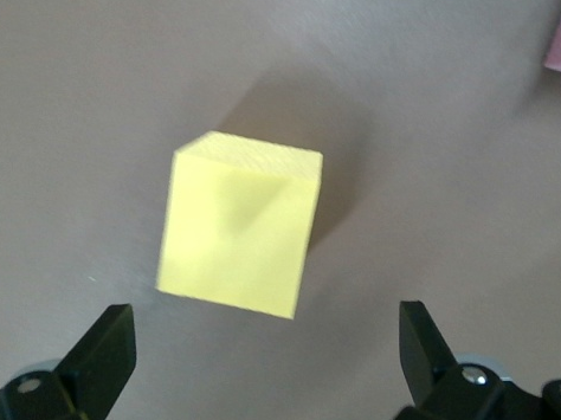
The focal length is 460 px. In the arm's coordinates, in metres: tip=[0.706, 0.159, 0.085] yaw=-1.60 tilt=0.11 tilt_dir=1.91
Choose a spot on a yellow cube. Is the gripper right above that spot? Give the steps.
Yellow cube: pixel (238, 224)
Spot straight below the gripper: (279, 274)
Offset right in the image: about -0.017 m
Offset up in the image: about 0.023 m
Image right, in the arm's axes = (cos(yaw), sin(yaw)) = (cos(-1.60), sin(-1.60)) = (-0.029, -1.000)
Image up, in the arm's axes = (-sin(yaw), cos(yaw)) = (1.000, -0.029)
Move = offset right * image right + offset up * image up = -0.017 * (-0.029, -1.000) + 0.023 * (1.000, -0.029) = (0.023, 0.016) m
Target = tip + move = (0.706, 0.159) + (0.023, 0.016) = (0.729, 0.175) m
Distance to move = sqrt(0.023^2 + 0.016^2) = 0.028 m
Lined up (within 0.02 m)? 0.028 >= 0.02, so no
